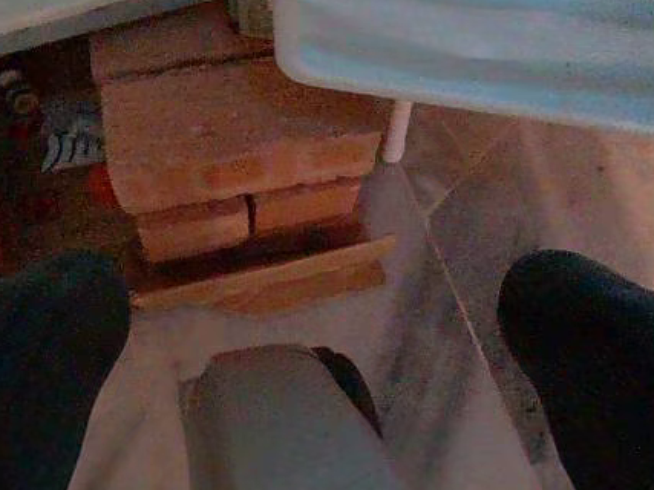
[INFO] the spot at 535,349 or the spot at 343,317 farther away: the spot at 343,317
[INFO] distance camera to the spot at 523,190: 27 in
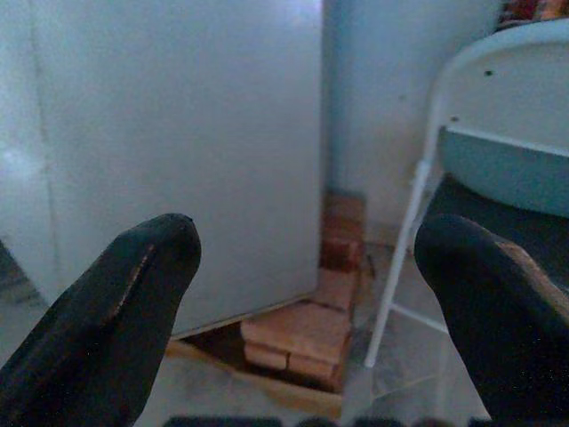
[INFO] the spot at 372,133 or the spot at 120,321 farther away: the spot at 372,133
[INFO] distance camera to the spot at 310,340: 30 in
